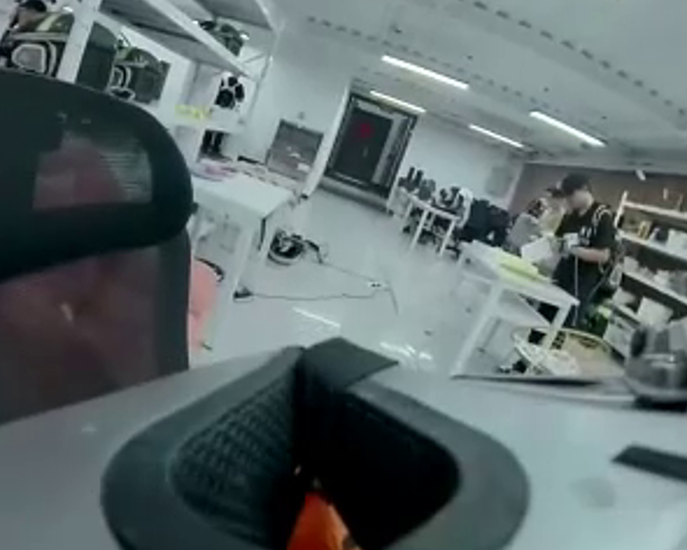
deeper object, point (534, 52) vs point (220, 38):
point (534, 52)
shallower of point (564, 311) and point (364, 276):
point (564, 311)
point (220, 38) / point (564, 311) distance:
284 cm
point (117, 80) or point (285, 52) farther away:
point (285, 52)
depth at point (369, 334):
260 cm
